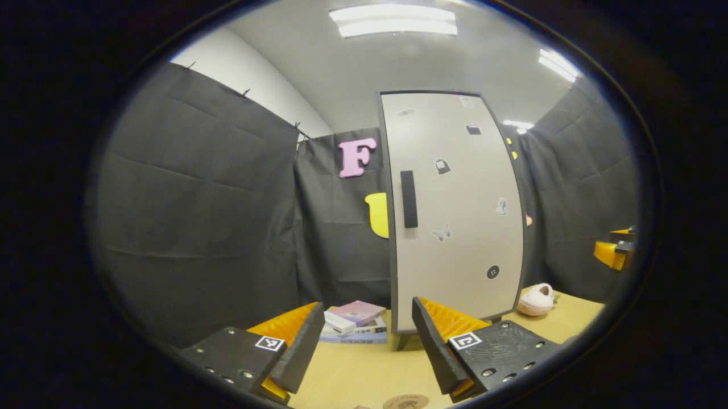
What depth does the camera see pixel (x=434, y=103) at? 49 centimeters.
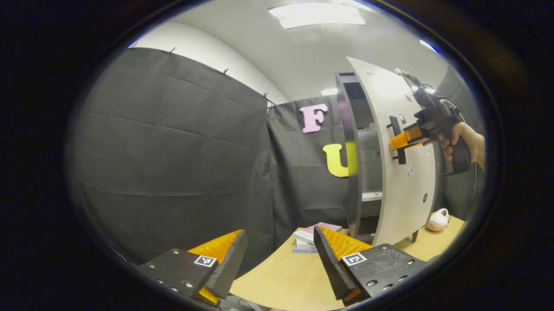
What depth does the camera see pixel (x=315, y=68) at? 208 centimeters.
